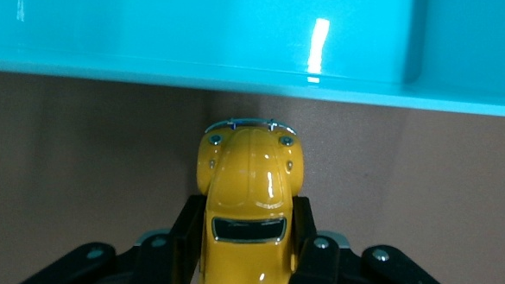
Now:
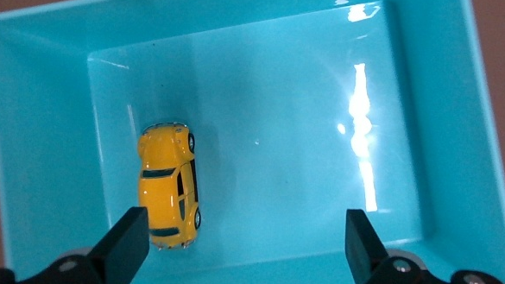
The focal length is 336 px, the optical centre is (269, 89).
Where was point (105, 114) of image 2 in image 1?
out of view
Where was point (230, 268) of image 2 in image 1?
[125, 57]
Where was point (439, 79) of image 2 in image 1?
out of view
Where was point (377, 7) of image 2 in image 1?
out of view
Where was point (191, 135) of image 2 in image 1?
out of view
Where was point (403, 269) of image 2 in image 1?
on the gripper
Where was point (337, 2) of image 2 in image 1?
out of view
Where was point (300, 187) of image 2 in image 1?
out of view
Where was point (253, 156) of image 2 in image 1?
out of view
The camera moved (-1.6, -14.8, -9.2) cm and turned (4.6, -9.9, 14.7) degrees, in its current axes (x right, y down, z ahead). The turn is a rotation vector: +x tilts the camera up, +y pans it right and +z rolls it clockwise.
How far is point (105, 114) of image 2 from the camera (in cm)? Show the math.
Match in image 1: out of view, so can't triangulate
Depth by eye ~ 31.9 cm
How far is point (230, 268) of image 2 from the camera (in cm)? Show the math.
Match in image 1: (125, 57)
Lens distortion: small
Corrected for the turn = (125, 57) rotated by (-4.6, 9.9, -14.7) degrees = (189, 113)
Parallax in y = 113 - 268 = -155 px
Pixels from centre = 113 - 89 = 24 px
Depth = (focal length * move down - pixels from centre * move ahead) / parallax = (336 * (-14.8) - 24 * (-9.2)) / (-155) = (-4972.8 - (-220.8)) / (-155) = -4752 / (-155) = 30.7 cm
